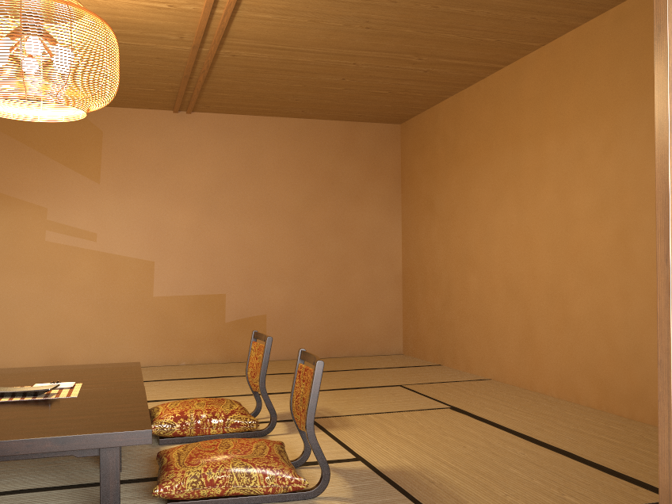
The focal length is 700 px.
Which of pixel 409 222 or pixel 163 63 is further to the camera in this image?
pixel 409 222

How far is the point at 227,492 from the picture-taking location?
105 inches

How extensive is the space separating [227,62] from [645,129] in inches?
120

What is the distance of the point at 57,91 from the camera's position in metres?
3.24

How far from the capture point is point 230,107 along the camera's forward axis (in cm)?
686

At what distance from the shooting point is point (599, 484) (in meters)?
2.87

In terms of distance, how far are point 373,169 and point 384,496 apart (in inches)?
203

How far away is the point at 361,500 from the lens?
271cm

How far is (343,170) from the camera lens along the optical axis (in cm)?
747

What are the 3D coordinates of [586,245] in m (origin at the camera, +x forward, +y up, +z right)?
(4.55, 0.04, 1.63)

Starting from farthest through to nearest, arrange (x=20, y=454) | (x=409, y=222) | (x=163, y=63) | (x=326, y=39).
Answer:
(x=409, y=222) > (x=163, y=63) > (x=326, y=39) > (x=20, y=454)

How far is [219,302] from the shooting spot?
706 centimetres

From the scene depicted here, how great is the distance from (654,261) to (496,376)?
2020 millimetres

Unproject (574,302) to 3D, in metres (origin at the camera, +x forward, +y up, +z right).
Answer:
(4.67, -0.34, 1.60)

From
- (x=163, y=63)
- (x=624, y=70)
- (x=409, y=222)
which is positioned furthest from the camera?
(x=409, y=222)

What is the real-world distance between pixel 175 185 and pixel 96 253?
991 millimetres

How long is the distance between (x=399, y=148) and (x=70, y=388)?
507 cm

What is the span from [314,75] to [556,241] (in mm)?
2373

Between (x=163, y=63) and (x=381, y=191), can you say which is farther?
(x=381, y=191)

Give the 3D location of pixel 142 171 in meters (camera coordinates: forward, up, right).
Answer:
(6.88, 0.78, -1.88)

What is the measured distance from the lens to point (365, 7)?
431cm

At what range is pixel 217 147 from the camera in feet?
23.3
